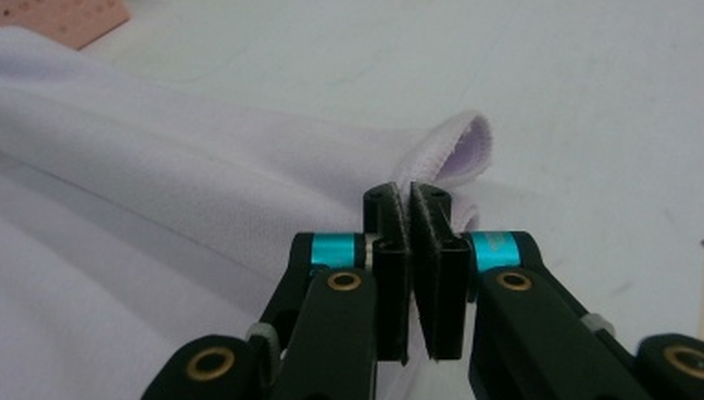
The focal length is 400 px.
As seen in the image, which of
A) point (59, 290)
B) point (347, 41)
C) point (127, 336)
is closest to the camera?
point (127, 336)

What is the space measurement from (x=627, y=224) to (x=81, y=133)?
273 millimetres

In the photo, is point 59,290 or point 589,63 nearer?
point 59,290

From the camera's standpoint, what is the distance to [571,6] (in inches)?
10.85

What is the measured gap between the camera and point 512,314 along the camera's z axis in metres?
0.060

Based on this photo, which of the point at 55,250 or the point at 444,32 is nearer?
the point at 55,250

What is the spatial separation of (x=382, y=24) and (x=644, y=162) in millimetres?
217

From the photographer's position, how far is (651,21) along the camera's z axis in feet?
0.798

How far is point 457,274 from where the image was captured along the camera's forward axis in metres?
0.077

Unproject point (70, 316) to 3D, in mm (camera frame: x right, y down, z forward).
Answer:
(-135, 56, 193)

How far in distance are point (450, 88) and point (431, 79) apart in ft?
0.055

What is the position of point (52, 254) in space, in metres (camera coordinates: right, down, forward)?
(-0.168, 0.030, 0.226)

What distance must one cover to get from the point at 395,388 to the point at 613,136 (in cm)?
15.7

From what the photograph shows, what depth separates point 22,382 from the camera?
0.572ft

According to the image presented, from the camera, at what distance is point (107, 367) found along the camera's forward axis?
0.169 metres

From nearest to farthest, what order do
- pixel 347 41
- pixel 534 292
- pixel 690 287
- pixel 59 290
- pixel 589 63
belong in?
pixel 534 292 → pixel 690 287 → pixel 59 290 → pixel 589 63 → pixel 347 41

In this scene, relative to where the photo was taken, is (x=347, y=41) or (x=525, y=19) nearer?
(x=525, y=19)

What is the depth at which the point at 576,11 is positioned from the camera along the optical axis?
26.9cm

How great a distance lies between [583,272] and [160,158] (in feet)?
0.643

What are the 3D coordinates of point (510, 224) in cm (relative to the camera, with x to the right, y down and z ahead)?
(6.9, 1.1, 17.1)

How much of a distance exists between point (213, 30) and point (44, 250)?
255mm

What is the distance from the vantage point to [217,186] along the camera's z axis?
179mm

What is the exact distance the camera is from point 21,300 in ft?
0.682
